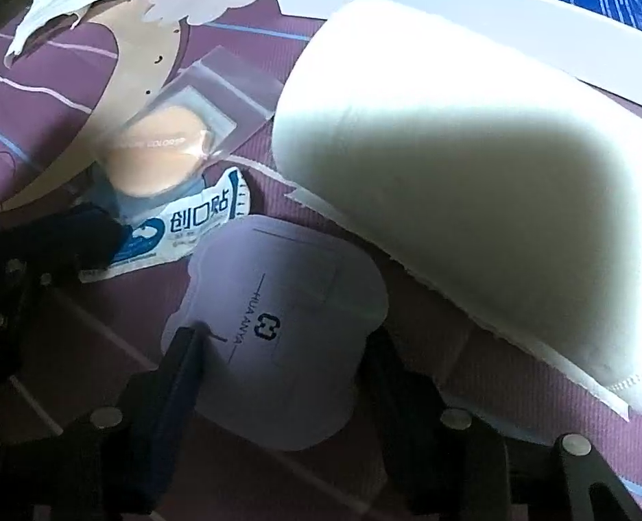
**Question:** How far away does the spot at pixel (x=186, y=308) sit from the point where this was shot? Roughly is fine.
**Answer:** Approx. 0.13 metres

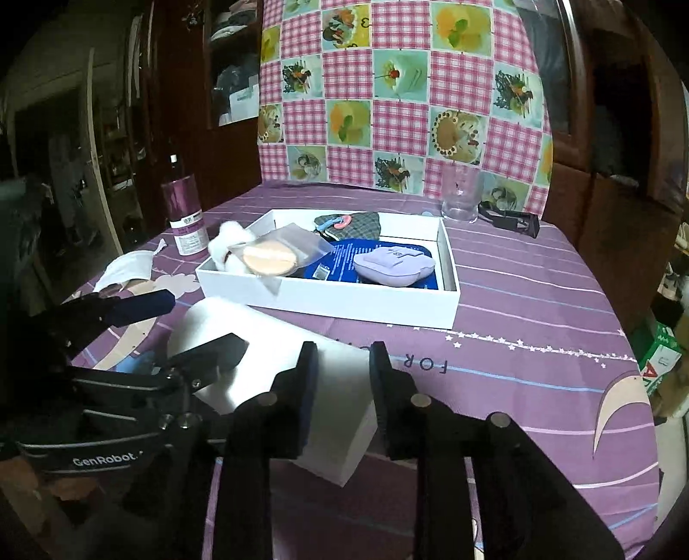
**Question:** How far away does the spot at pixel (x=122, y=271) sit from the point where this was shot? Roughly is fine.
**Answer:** Approx. 0.32 metres

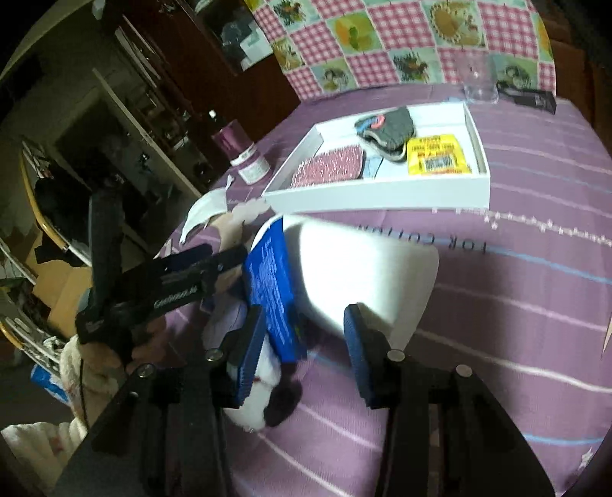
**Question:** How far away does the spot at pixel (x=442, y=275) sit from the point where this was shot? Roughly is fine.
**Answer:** Approx. 0.16 metres

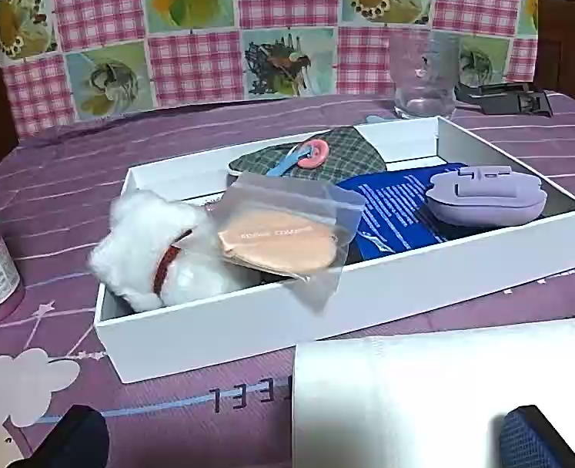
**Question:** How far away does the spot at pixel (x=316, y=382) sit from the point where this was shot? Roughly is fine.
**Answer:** Approx. 0.13 metres

